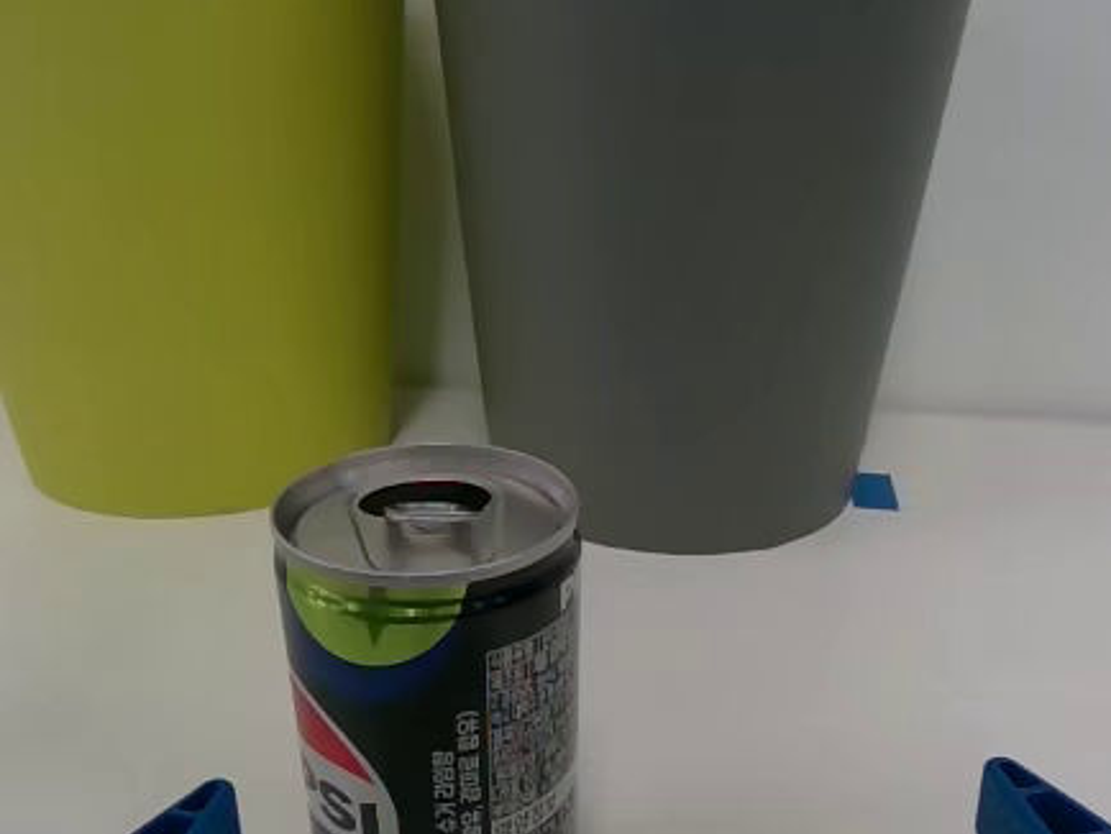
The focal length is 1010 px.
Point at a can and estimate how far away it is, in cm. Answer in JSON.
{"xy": [428, 735], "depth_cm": 16.1}
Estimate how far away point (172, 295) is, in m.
0.353
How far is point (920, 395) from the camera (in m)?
0.525
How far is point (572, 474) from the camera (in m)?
0.373
